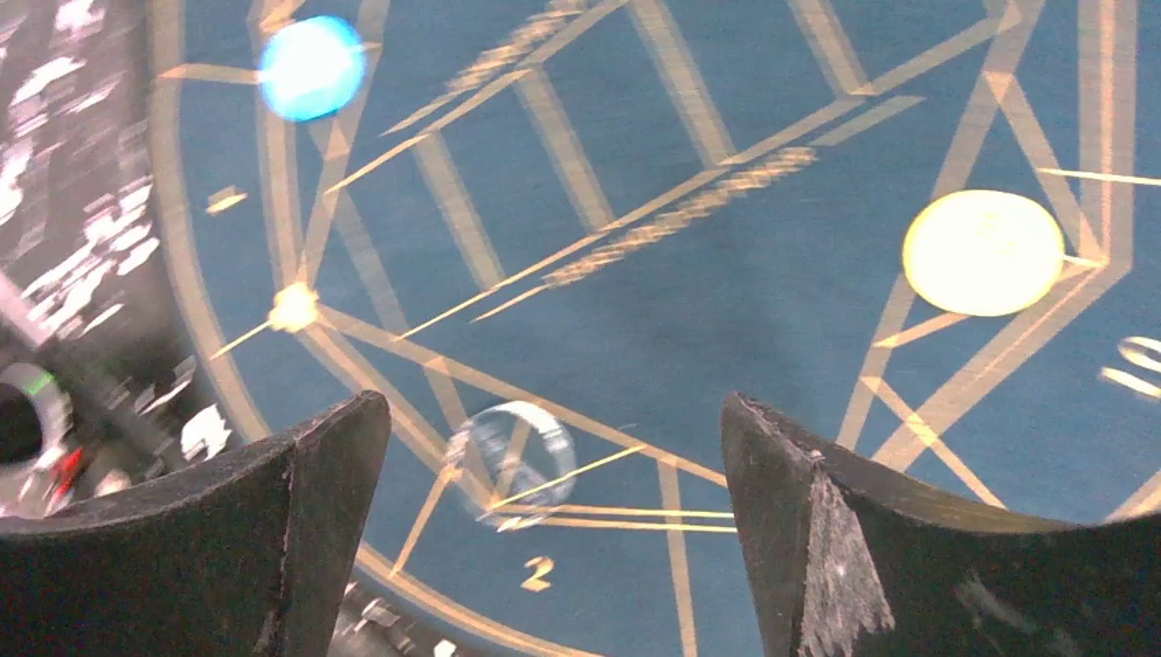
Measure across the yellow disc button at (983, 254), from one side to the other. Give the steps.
Physical size ≈ 5.1 cm
Edges: (983, 190), (983, 315)
Apparent size = 315 − 190 = 125 px
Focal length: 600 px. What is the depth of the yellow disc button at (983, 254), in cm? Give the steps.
Depth = focal length × physical size ÷ apparent size = 600 × 5.1 ÷ 125 = 24.5 cm
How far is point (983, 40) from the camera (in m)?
0.236
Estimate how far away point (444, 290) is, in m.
0.308
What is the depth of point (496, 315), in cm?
30.2
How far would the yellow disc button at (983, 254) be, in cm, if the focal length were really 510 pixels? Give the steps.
Depth = focal length × physical size ÷ apparent size = 510 × 5.1 ÷ 125 = 20.8 cm
